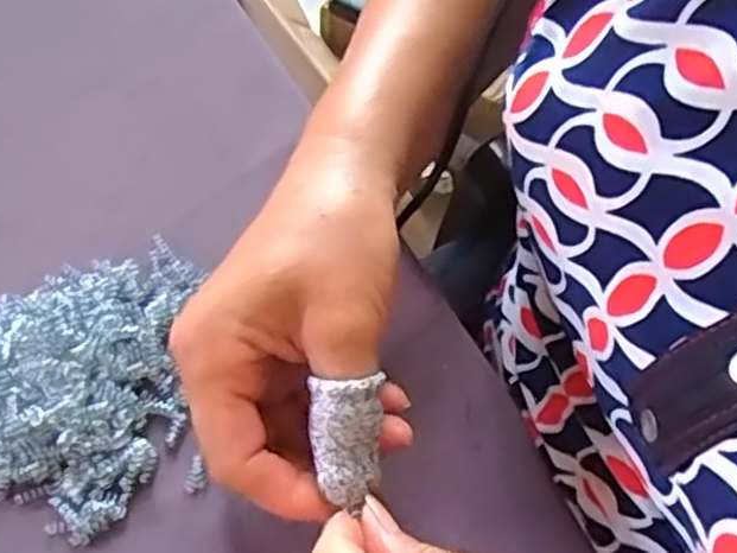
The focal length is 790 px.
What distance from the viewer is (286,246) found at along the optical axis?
26.2 centimetres

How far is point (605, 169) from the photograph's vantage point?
241 mm

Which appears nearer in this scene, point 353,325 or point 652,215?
point 652,215

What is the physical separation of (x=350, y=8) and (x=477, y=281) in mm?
519

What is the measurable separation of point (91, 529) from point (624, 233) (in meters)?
0.227

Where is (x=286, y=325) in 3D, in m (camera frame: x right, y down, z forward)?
(-0.027, 0.016, 0.259)

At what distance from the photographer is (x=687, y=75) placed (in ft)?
0.718

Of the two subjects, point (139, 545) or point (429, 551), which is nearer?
point (429, 551)

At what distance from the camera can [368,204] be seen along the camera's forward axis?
272 millimetres

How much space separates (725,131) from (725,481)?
9.4 centimetres

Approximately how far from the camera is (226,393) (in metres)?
0.253

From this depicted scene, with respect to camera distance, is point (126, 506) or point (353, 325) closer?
point (353, 325)

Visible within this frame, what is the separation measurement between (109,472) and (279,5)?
70.1cm

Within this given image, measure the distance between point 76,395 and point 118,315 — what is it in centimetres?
3.9

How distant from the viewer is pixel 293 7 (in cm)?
91.8

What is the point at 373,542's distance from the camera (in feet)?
0.792

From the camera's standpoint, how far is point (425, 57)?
1.055 ft

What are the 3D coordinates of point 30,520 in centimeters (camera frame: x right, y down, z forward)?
(-13.2, 9.5, 31.2)

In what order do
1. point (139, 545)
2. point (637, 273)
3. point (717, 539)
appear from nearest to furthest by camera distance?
point (717, 539)
point (637, 273)
point (139, 545)

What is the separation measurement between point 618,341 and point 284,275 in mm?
108

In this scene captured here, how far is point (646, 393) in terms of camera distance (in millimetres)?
240

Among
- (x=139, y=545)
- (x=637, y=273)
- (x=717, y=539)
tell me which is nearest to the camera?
(x=717, y=539)

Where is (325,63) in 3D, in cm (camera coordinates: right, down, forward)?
(-4.9, -24.7, 92.0)
